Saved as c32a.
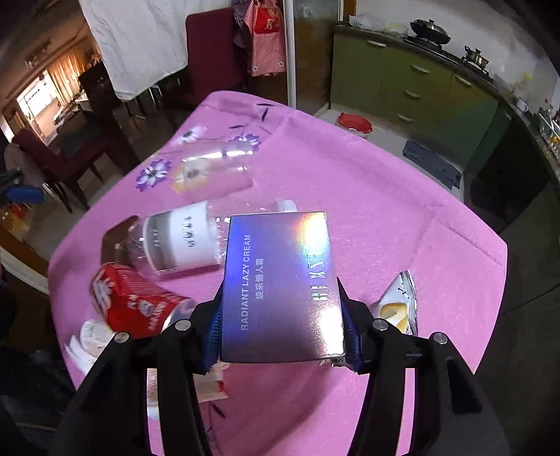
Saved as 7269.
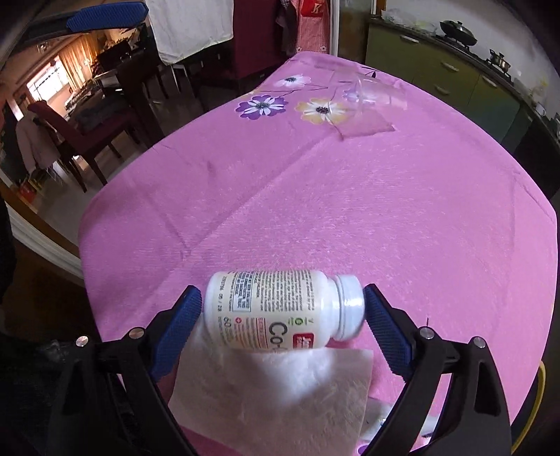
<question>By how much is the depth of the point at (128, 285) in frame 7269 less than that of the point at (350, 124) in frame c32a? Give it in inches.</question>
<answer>42.3 in</answer>
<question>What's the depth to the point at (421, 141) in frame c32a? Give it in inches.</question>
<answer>51.9 in</answer>
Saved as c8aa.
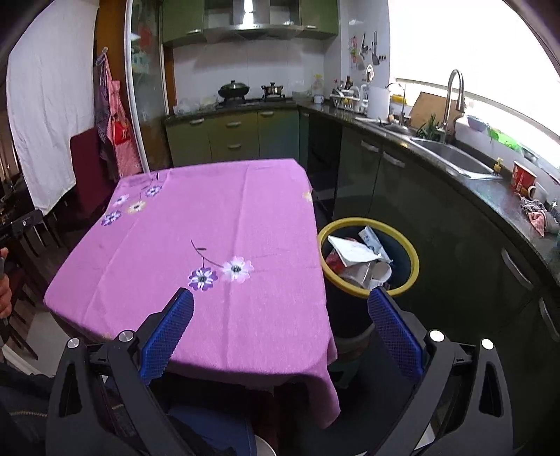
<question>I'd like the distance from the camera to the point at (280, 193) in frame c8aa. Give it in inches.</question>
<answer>20.3 in</answer>
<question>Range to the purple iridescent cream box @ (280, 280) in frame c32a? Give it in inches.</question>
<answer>3.8 in</answer>
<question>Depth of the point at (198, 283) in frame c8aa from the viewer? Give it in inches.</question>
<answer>12.1 in</answer>
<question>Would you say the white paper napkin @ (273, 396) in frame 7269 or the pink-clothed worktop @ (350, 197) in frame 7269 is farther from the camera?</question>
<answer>the pink-clothed worktop</answer>
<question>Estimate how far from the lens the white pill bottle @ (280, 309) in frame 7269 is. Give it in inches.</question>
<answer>3.8 in</answer>
